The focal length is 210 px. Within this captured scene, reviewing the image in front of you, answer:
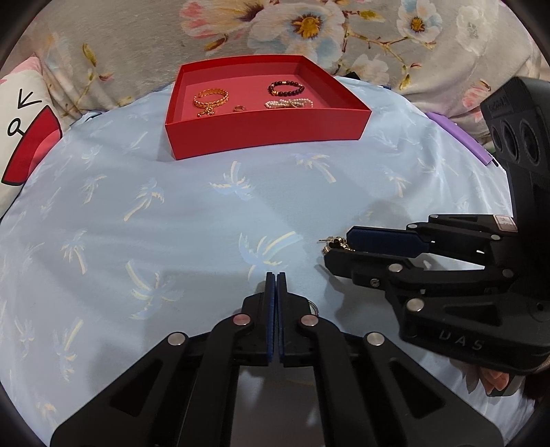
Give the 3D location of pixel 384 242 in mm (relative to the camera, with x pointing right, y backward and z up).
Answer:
(73, -129, -13)

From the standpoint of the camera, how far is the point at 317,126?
0.224 m

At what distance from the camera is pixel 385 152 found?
0.829 feet

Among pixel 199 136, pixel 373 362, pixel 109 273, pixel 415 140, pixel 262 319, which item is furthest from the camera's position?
pixel 415 140

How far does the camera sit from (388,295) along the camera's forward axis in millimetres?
83

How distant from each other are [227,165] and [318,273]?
13.8cm

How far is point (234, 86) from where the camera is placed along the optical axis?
0.319 meters

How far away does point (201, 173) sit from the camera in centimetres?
19.6

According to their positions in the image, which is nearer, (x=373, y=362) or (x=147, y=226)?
(x=373, y=362)

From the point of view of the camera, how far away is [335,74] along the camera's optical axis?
0.438 m

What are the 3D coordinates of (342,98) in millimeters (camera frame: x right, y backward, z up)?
(100, -265, 186)

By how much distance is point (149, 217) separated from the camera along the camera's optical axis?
6.13 inches

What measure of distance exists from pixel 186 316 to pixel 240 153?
17.2 cm

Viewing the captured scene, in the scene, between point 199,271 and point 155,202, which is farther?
point 155,202

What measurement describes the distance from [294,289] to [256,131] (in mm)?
165

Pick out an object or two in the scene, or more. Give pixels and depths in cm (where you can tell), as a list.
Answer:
- small ring [239,108]
- gold bracelet [210,98]
- dark bead bracelet [285,88]
- red tray [268,132]: 21.7 cm

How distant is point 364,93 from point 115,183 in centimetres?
46.1

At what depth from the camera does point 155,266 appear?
0.128 metres
